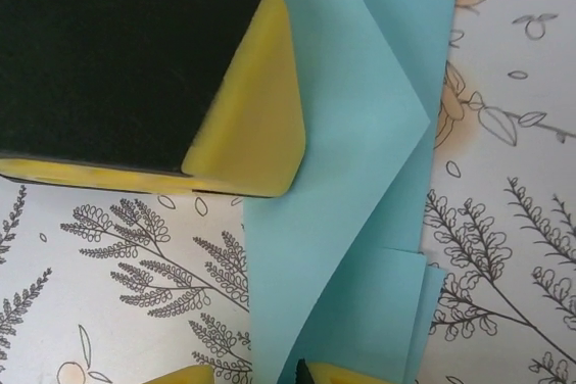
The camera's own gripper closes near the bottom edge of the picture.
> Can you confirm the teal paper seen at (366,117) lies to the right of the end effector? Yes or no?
Yes
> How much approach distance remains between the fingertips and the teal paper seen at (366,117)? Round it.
Approximately 3 cm
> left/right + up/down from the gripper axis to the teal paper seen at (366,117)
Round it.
Right: 3 cm, then up: 6 cm
